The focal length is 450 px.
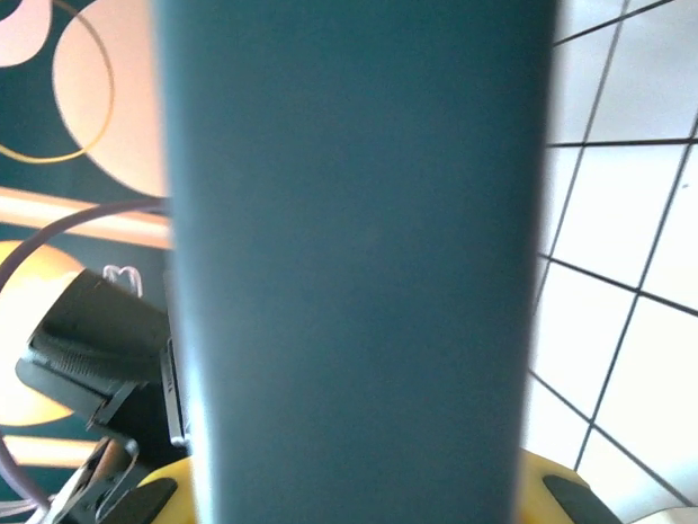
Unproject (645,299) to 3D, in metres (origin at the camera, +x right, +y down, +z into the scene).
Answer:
(0.196, 0.025, 0.291)

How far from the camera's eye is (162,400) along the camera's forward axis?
0.862 ft

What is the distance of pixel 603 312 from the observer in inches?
12.75

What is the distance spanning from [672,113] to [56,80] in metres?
0.62

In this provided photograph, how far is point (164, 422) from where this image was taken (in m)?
0.27

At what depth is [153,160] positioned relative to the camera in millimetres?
568

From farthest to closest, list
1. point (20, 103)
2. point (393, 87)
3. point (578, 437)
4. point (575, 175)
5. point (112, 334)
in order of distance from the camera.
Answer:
point (20, 103) > point (575, 175) > point (578, 437) > point (112, 334) > point (393, 87)

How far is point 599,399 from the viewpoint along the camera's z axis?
1.031 feet

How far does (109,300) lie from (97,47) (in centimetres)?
43.4

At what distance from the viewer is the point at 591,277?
1.118 ft

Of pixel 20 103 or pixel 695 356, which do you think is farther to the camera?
pixel 20 103

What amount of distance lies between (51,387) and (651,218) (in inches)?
15.02

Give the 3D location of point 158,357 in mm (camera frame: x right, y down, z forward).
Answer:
(-105, 53, 243)

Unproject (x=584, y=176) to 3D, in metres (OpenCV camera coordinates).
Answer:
(0.196, -0.071, 0.368)

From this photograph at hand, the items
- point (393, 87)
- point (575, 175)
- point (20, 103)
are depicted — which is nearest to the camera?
point (393, 87)

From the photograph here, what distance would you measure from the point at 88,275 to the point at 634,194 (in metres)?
0.36

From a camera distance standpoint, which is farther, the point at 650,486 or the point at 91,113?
the point at 91,113

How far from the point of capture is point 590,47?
38.6 centimetres

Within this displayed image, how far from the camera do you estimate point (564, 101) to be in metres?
0.41

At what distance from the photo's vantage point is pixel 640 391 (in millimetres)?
283

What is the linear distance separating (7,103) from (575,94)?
2.050 ft

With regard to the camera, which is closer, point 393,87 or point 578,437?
point 393,87
